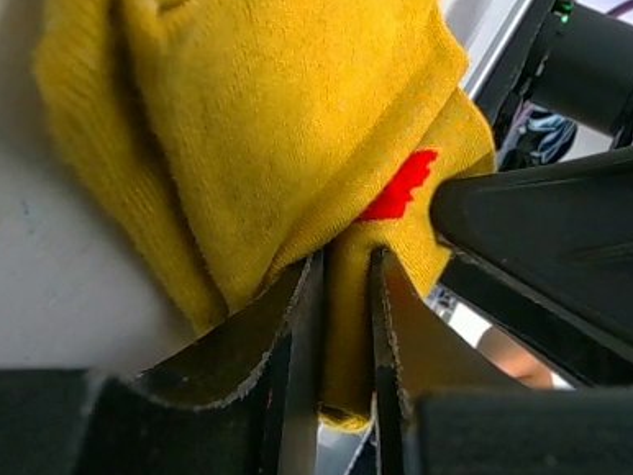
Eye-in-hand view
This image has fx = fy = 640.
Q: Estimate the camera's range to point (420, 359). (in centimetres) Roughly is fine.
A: 8 cm.
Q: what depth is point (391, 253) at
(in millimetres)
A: 136 mm.
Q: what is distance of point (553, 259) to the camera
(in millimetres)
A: 153 mm.
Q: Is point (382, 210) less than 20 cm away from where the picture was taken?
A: Yep.
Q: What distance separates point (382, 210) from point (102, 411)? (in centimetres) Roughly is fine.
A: 11 cm.
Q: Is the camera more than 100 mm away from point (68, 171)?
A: Nope.
